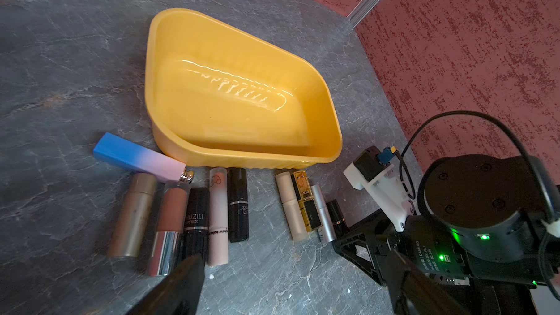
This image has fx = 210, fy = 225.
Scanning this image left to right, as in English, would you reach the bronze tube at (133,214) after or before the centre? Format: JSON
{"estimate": "before"}
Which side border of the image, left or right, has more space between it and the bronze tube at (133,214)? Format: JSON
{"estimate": "right"}
